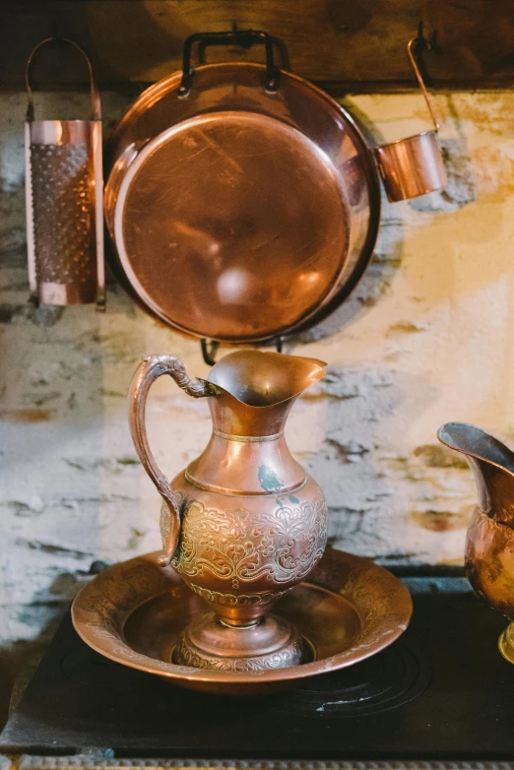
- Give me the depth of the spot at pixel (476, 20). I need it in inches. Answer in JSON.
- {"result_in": 51.9}
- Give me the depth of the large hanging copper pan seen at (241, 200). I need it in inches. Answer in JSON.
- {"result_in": 52.0}
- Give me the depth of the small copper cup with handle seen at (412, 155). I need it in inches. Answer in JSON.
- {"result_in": 49.7}
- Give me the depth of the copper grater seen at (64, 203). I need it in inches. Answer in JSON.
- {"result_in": 50.7}
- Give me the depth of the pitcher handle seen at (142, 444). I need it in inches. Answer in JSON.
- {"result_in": 46.4}
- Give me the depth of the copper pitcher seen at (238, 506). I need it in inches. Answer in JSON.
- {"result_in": 46.7}
